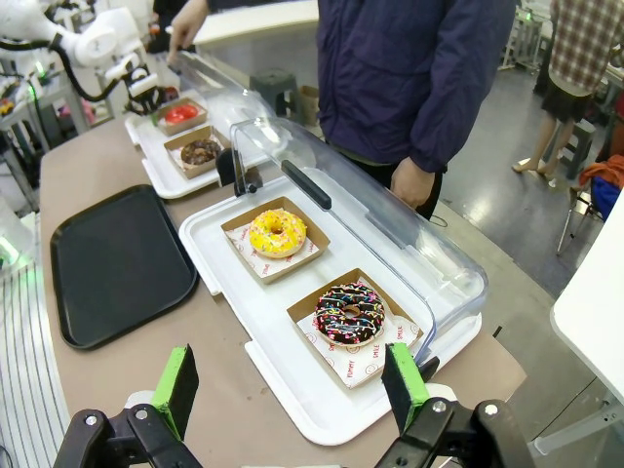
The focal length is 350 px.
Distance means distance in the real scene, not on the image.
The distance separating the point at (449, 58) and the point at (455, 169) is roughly 1.72 metres.
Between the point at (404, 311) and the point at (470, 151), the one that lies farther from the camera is the point at (470, 151).
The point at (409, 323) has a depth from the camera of 0.46 metres.
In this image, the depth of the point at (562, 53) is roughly 1.30 metres.
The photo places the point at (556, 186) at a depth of 1.93 metres.
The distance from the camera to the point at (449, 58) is 0.46 metres.
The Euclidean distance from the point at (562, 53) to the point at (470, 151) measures 0.97 metres.
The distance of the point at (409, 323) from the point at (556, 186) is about 2.14 metres.
